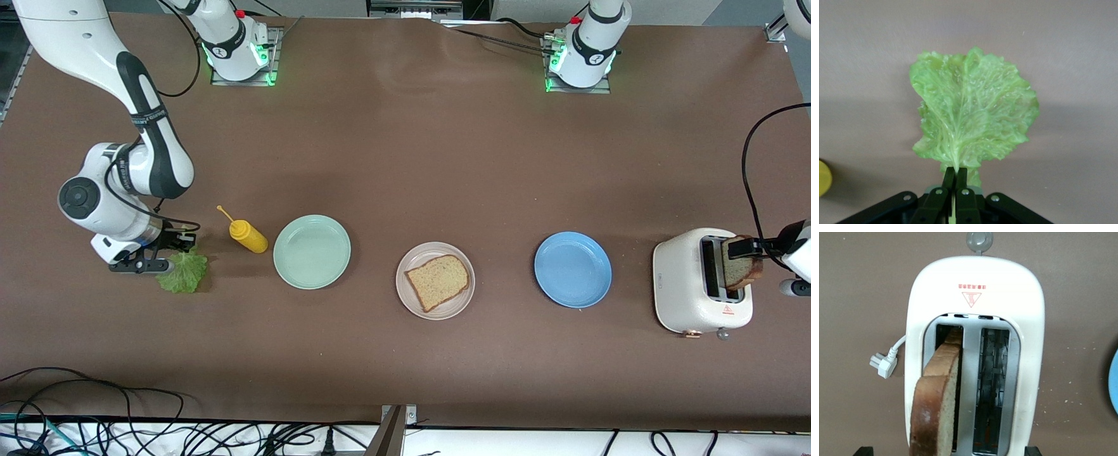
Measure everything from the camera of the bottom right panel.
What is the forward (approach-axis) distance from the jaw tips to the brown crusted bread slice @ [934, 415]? 0.6 cm
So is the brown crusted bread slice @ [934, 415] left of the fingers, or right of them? Left
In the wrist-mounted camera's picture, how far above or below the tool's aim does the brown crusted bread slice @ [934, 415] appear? 2.2 cm up
